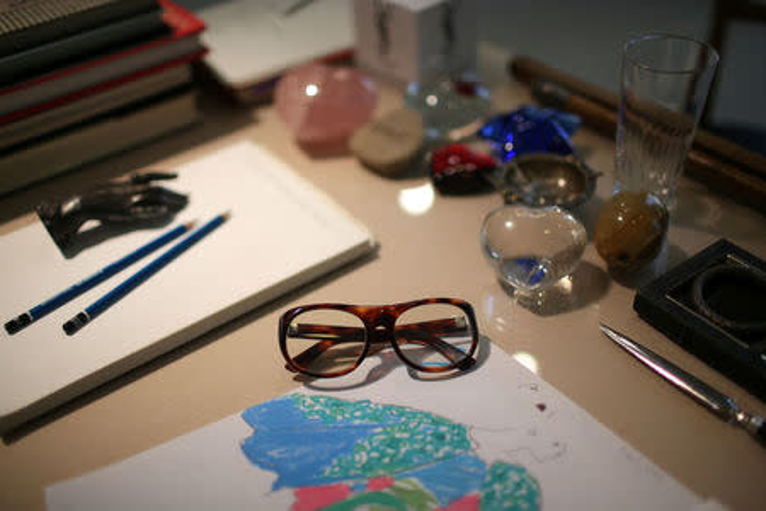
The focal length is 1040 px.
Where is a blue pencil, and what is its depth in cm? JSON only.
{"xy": [140, 276], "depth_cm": 78.6}
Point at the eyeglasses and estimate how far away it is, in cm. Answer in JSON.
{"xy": [378, 331], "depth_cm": 73.7}
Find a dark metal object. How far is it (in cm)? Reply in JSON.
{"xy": [111, 206], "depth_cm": 83.8}
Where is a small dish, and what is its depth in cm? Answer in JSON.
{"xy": [545, 181], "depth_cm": 84.2}
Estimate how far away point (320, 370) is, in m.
0.730
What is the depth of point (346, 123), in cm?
94.2
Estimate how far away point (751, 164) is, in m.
0.815
